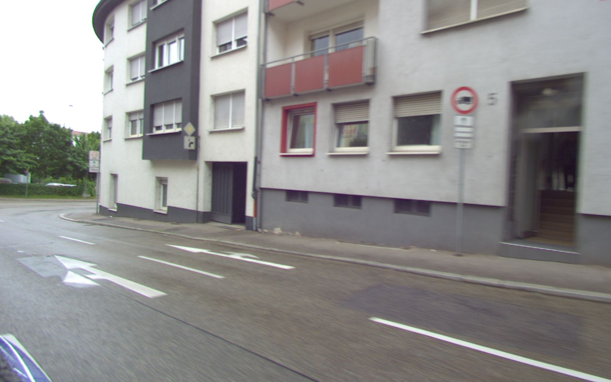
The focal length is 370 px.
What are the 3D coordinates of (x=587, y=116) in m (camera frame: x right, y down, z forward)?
(5.34, -1.38, 6.84)

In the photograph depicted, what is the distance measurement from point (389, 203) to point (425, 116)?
2207mm

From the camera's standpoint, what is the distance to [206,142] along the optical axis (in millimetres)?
14715

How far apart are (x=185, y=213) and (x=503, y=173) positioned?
12297 millimetres

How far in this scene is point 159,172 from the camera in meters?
17.4

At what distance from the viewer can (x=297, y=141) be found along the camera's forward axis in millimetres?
13947

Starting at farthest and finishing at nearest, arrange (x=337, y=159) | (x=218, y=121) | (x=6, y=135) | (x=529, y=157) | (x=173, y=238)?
(x=6, y=135) → (x=218, y=121) → (x=173, y=238) → (x=337, y=159) → (x=529, y=157)

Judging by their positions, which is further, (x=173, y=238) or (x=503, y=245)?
(x=173, y=238)

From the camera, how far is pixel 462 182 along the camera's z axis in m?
7.90

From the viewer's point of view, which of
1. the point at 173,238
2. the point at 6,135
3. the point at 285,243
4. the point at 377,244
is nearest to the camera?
the point at 377,244

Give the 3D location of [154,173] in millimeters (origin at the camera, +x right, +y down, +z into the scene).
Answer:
(-7092, -808, 17737)

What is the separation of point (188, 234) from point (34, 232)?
22.1ft

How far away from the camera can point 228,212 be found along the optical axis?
1431 cm

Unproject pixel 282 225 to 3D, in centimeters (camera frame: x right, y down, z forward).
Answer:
(-70, 106, 1183)

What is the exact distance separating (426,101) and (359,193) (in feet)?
9.10

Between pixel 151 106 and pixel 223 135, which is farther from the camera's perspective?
pixel 151 106

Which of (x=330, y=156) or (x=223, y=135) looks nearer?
(x=330, y=156)

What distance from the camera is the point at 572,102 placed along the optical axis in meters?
7.31

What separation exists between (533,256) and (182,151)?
1264cm

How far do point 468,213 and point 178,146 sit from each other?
38.4 ft

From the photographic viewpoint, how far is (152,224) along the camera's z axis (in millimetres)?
17856

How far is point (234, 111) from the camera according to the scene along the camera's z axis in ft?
45.4

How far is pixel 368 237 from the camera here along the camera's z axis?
31.7 ft
